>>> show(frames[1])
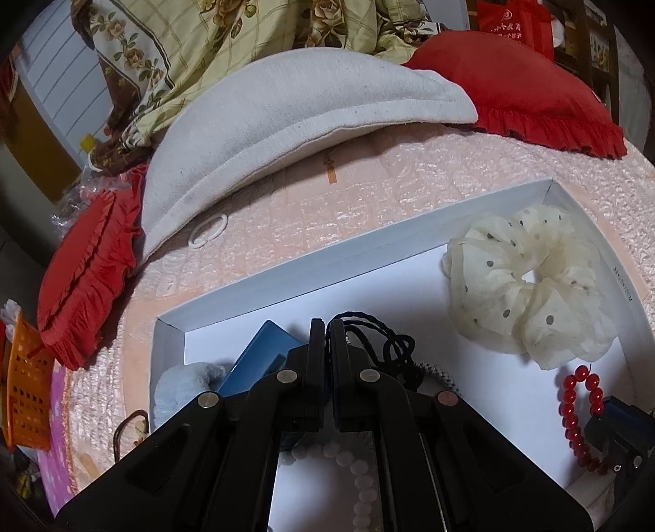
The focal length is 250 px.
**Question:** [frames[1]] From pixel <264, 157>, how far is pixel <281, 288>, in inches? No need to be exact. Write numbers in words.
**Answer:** Five inches.

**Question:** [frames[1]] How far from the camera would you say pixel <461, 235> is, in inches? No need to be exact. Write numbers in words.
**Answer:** Six inches.

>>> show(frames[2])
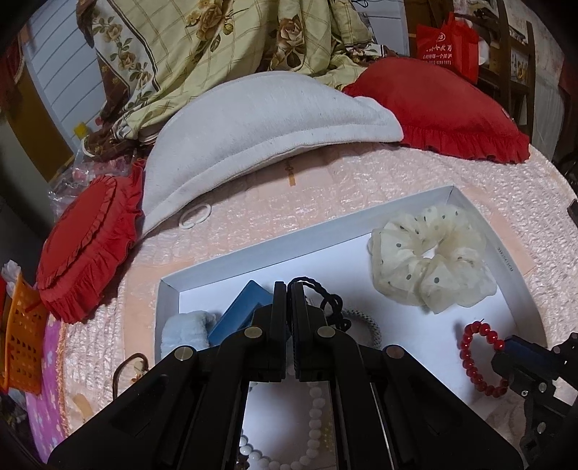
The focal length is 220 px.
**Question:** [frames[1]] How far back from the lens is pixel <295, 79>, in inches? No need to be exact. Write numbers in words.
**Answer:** Eight inches.

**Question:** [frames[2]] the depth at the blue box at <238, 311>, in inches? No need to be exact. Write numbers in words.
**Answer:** Seven inches.

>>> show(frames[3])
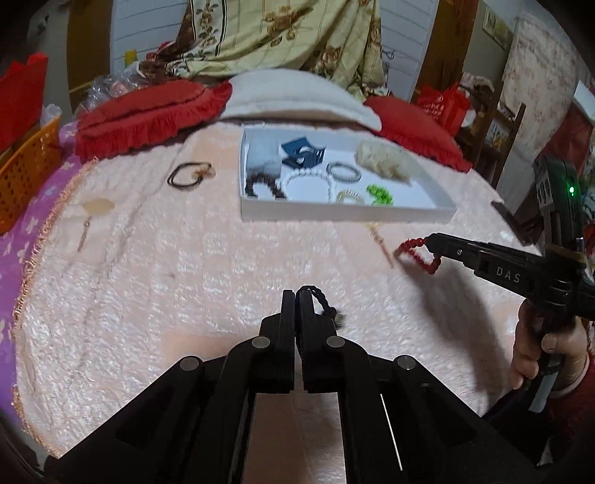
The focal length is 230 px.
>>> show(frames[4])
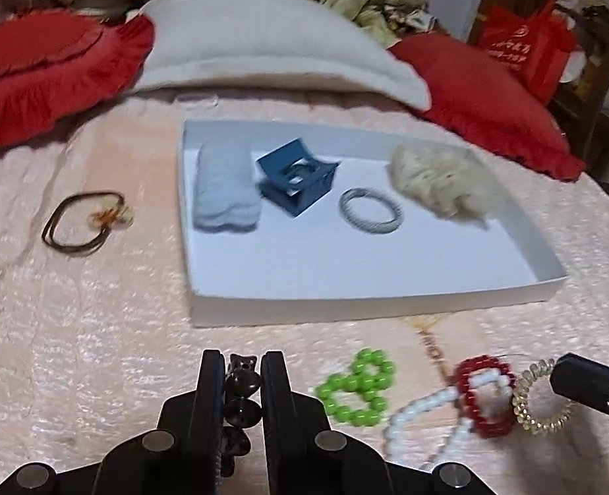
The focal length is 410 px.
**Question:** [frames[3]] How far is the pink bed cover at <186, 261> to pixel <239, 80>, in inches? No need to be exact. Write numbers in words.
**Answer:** Nineteen inches.

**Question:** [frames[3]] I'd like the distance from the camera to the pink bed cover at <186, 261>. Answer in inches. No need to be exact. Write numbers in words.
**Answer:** Eight inches.

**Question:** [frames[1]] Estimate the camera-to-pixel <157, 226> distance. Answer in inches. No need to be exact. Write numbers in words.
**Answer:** Nine inches.

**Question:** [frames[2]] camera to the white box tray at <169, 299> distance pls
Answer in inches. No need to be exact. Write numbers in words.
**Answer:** Eight inches.

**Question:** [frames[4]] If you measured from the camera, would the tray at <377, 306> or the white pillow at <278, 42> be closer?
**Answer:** The tray.

